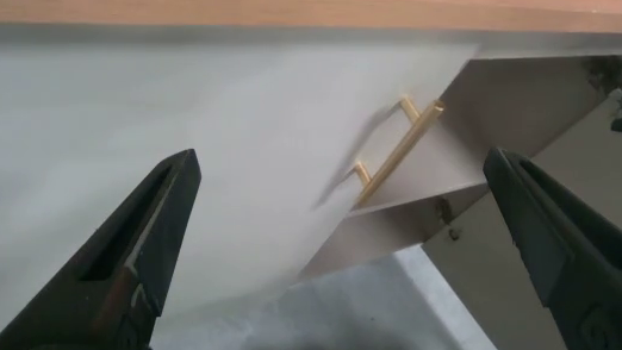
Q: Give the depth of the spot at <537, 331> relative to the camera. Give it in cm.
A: 78.2 cm
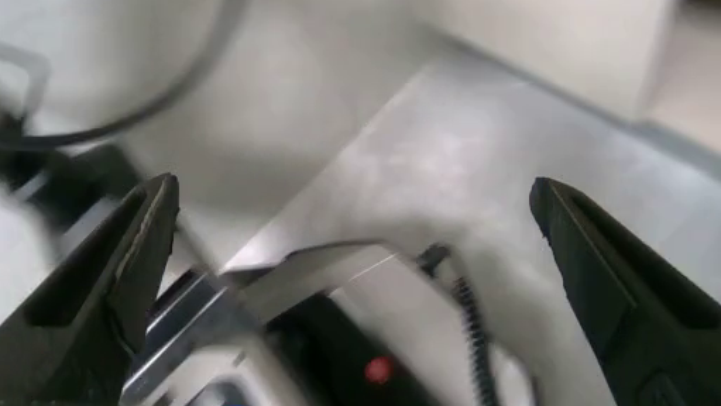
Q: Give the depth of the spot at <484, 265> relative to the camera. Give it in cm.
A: 79.9 cm
